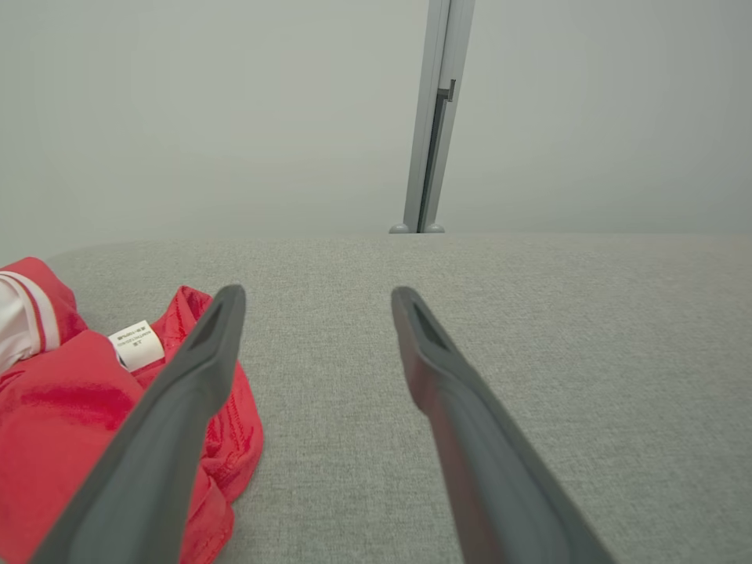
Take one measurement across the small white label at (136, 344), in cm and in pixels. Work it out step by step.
True size ~ 2.9 cm
Edge pixels: (128, 326), (146, 364)
Size in pixels = sqrt((146 - 128)**2 + (364 - 326)**2) = 42 px
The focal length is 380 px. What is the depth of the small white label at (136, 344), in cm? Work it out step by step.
Distance from the camera = focal length * true size / size in pixels = 380 * 2.9 / 42 = 26.2 cm
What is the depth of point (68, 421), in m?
0.18
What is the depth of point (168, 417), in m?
0.07
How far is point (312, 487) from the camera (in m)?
0.19
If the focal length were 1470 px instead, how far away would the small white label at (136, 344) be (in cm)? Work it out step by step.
Distance from the camera = focal length * true size / size in pixels = 1470 * 2.9 / 42 = 101.5 cm
